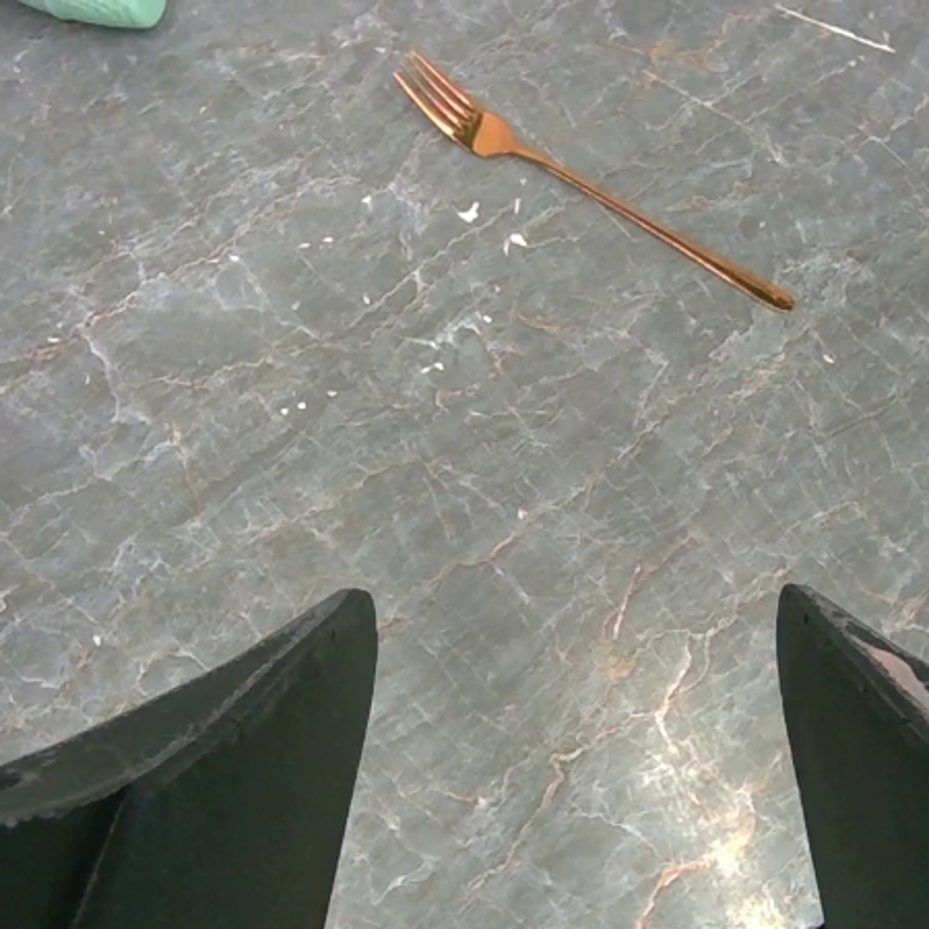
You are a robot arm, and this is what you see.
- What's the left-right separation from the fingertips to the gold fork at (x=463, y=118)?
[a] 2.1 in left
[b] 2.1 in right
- [a] 2.1 in left
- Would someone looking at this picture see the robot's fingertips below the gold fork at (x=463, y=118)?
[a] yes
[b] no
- [a] yes
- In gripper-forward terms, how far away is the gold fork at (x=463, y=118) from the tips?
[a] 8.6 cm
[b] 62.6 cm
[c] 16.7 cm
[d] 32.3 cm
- [d] 32.3 cm
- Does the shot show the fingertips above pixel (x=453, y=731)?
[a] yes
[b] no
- [a] yes
